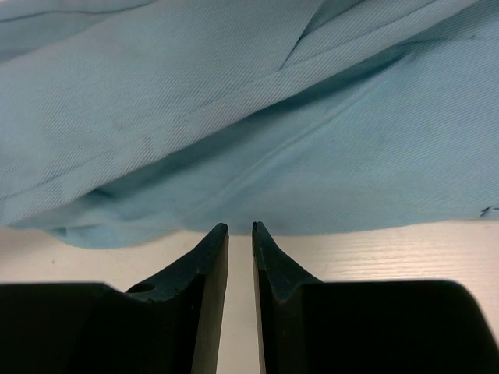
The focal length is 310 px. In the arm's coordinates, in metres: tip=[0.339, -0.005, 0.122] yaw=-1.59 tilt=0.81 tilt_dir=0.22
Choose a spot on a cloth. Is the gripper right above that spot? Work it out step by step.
Cloth: pixel (234, 117)
Going straight down, the gripper lands at: (271, 204)
Gap right in the image ~ -0.009 m
Gap up in the image ~ 0.056 m
Image right, in the arm's axes = (cos(yaw), sin(yaw)) = (cos(-1.59), sin(-1.59)) = (-0.019, -1.000)
Image up, in the arm's axes = (-sin(yaw), cos(yaw)) = (1.000, -0.019)
Move = gap right * image right + gap up * image up = -0.009 * (-0.019, -1.000) + 0.056 * (1.000, -0.019) = (0.056, 0.008) m
Target = tip + move = (0.339, -0.005) + (0.056, 0.008) = (0.395, 0.003) m
Length of the move = sqrt(0.056**2 + 0.008**2) = 0.057 m
Lined up (within 0.02 m)? 0.057 >= 0.02, so no
